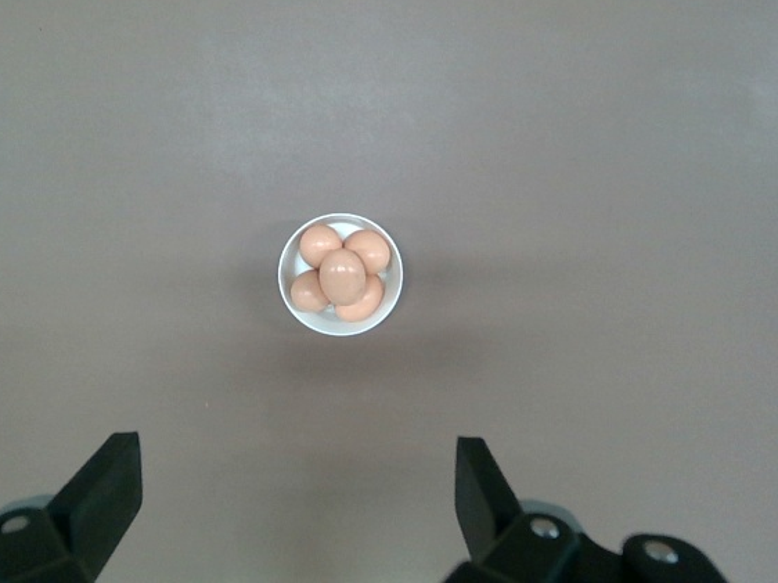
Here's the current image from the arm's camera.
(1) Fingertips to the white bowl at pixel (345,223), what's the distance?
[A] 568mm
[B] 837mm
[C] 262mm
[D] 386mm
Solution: [D]
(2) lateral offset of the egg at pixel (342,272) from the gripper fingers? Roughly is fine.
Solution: 18mm to the right
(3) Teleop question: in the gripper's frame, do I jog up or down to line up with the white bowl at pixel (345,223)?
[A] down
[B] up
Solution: [B]
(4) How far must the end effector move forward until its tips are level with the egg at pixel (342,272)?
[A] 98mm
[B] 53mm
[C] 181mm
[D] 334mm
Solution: [D]
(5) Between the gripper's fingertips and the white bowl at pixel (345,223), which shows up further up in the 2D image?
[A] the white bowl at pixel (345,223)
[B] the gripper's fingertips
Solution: [A]
